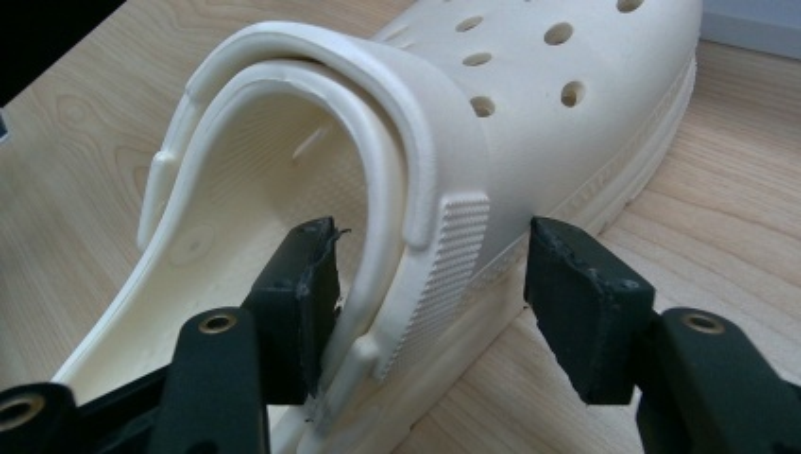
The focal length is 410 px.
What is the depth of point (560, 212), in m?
0.097
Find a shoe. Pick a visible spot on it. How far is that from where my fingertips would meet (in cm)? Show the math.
Where the fingertips would meet: at (432, 250), depth ~ 11.2 cm
Shoe: at (484, 118), depth ~ 8.1 cm
Forward = object depth - fingertip depth = 8.1 - 11.2 = -3.1 cm
Right of the fingertips ~ 0.8 cm
Down from the fingertips ~ -2.8 cm
Distance = sqrt(forward**2 + right**2 + down**2) = sqrt((-3.1)**2 + 0.8**2 + (-2.8)**2) = 4.3 cm
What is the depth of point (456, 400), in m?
0.137
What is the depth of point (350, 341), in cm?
7.3
